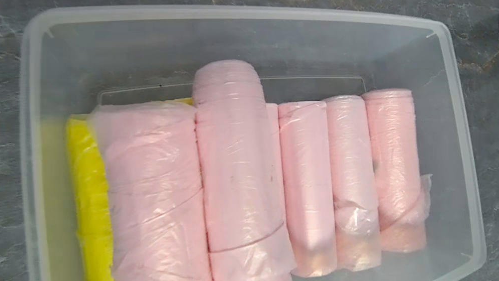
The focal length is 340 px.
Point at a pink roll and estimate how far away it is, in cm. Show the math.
Position in the image: (145, 134)
Edge pixels: (113, 240), (205, 231)
Apparent size = √((205 − 113)² + (240 − 231)²) = 92 px
Real size ≈ 4.9 cm
Depth = focal length × real size / apparent size = 340 × 4.9 / 92 = 18.1 cm
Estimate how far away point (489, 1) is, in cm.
46.8
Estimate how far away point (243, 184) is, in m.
0.21
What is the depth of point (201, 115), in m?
0.21
